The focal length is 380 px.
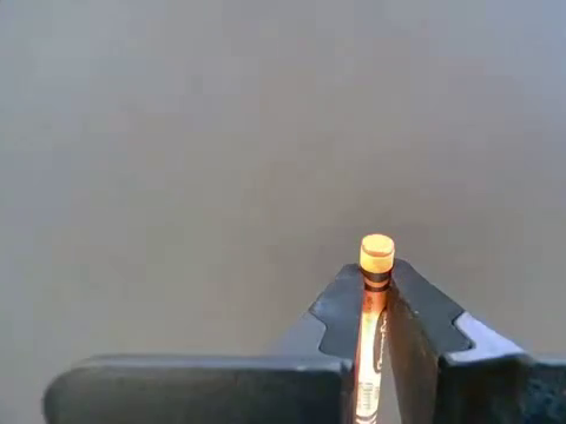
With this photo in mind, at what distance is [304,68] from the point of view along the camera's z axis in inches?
7.51

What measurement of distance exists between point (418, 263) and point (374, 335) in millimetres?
98

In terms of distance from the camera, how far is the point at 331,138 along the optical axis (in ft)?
0.62

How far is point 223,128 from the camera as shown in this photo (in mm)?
200

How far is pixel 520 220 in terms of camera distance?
6.70 inches

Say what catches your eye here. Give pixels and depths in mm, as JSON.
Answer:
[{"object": "orange crayon", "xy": [377, 252], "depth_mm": 93}]

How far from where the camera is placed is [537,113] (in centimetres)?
16.8

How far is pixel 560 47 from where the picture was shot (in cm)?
16.6

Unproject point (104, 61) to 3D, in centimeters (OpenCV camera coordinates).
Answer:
(-9.5, -8.0, 21.3)

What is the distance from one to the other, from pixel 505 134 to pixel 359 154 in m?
0.07

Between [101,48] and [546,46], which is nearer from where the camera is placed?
[546,46]

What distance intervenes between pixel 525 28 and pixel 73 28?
0.759 ft

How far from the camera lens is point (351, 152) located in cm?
18.6

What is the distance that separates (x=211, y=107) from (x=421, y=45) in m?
0.11

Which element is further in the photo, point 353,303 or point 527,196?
point 527,196

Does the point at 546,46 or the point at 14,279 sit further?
the point at 14,279

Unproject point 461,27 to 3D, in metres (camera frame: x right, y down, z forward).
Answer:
(0.086, -0.088, 0.175)

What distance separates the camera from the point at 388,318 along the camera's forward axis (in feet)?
0.25
